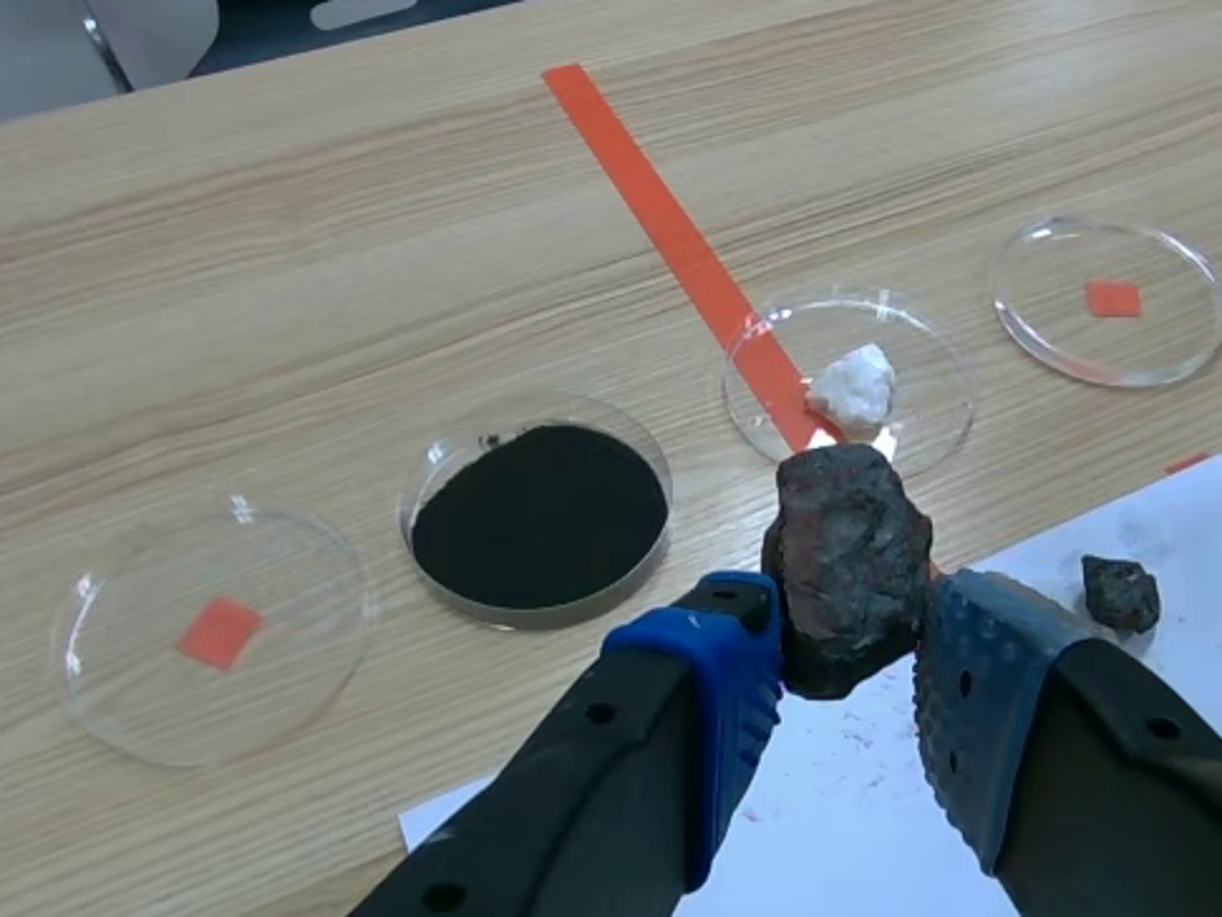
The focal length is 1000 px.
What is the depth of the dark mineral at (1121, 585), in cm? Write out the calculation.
Actual span ≈ 2.2 cm
Endpoints: (1121, 560), (1121, 631)
Apparent span = 631 - 560 = 71 px
Distance from the camera = focal length × actual span / apparent span = 1000 × 2.2 / 71 = 31.0 cm
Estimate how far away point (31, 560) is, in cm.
31.2
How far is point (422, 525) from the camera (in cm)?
32.2
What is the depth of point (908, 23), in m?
0.492
